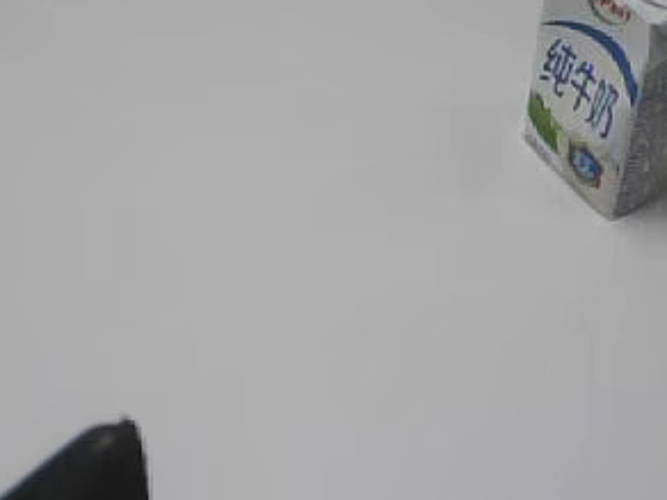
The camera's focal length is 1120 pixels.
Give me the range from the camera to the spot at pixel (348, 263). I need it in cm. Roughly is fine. The distance from the camera to the spot at pixel (348, 263) is 47 centimeters.
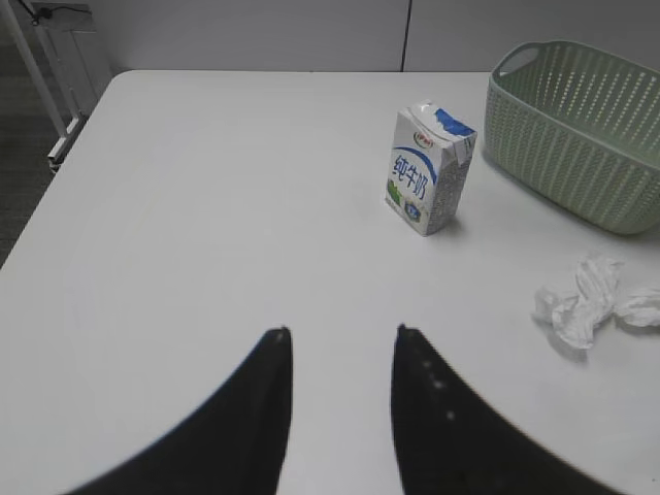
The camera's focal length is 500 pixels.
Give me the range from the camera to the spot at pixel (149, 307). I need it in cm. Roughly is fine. The distance from the camera to the spot at pixel (149, 307) is 42 centimeters.
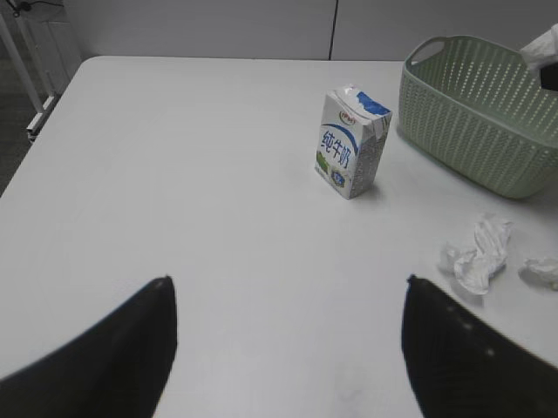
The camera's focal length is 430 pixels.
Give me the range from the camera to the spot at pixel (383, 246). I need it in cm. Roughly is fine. The distance from the camera to the spot at pixel (383, 246) is 44 centimeters.
